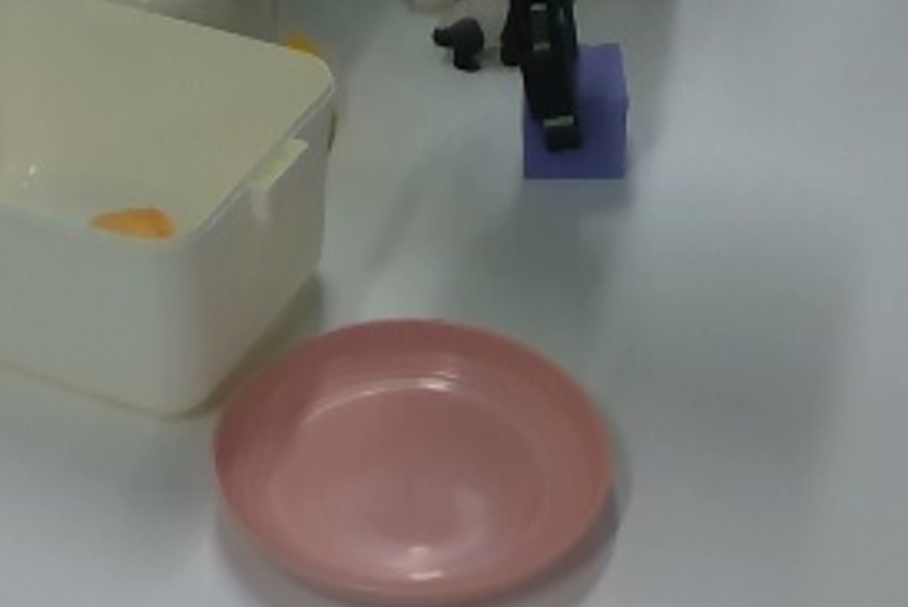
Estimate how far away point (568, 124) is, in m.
1.164
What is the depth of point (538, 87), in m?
1.122
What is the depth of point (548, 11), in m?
1.122
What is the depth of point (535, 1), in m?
1.119
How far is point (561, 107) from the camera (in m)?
1.137
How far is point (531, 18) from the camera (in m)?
1.121
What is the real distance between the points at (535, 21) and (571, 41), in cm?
3.6
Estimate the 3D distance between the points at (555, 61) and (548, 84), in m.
0.018
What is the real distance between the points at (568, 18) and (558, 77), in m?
0.044
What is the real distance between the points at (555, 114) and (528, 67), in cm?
4.0
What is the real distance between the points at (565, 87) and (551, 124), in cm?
4.8
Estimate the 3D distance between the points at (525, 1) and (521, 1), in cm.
0.2
